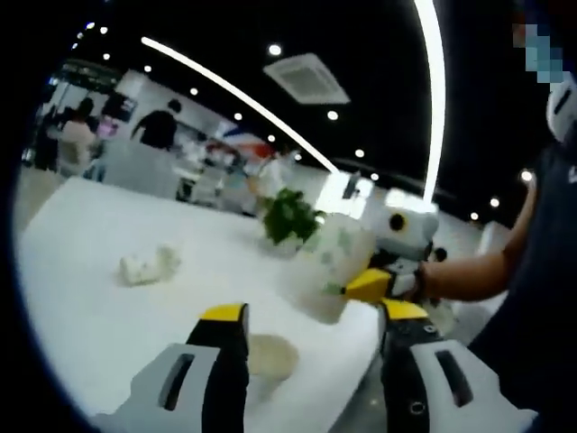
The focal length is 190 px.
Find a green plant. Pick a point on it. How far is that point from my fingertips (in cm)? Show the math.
Where the fingertips would meet: at (304, 296), depth ≈ 12.4 cm
Green plant: at (289, 216), depth ≈ 80.4 cm
Forward = object depth - fingertip depth = 80.4 - 12.4 = 68.0 cm
Right of the fingertips ≈ -7.5 cm
Down from the fingertips ≈ -7.5 cm
Straight-line distance = √(forward² + right² + down²) = √(68.0² + (-7.5)² + (-7.5)²) = 68.8 cm
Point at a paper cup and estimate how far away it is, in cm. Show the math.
Location: (335, 254)
Opposite edges: (299, 251), (353, 278)
Apparent size = √((353 - 299)² + (278 - 251)²) = 60 px
True size ≈ 4.7 cm
Depth = focal length · true size / apparent size = 190 · 4.7 / 60 = 14.9 cm
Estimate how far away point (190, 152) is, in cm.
407.7
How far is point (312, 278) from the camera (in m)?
0.14
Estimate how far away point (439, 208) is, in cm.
457.4
